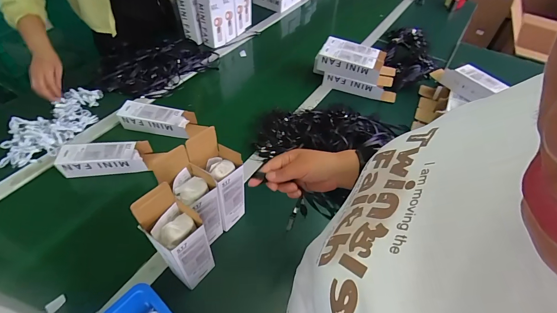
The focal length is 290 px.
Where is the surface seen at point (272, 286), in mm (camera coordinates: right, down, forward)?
(-13, 278, 619)

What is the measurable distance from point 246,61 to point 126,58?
0.459 meters

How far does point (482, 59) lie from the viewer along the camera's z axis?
126.7 centimetres

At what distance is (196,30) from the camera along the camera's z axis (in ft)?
3.738

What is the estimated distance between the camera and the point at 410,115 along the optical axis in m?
0.942

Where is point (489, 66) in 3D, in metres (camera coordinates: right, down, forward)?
(0.924, -0.393, 1.266)

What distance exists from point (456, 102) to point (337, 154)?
0.664 metres

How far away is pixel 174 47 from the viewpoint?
3.596 feet

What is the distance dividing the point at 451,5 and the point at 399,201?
173.9 cm

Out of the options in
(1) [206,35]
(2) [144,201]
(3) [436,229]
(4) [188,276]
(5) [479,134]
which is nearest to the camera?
(3) [436,229]

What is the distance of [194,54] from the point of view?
1.070 m

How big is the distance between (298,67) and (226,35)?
346 millimetres

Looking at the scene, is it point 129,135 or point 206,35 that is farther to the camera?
point 206,35

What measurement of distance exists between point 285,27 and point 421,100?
77.2 cm

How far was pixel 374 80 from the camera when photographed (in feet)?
3.053

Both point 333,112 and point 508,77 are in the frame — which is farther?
point 508,77

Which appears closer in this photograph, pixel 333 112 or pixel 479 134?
pixel 479 134

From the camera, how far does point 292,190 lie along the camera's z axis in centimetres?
44.4

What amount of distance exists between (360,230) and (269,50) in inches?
47.36

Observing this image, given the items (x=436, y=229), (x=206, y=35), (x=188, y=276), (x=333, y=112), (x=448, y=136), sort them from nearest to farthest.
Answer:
(x=436, y=229)
(x=448, y=136)
(x=188, y=276)
(x=333, y=112)
(x=206, y=35)

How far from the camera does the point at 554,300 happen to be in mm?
128

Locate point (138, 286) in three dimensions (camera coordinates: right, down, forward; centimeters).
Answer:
(-23.5, 21.9, 48.7)

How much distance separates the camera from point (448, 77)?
91.8 centimetres
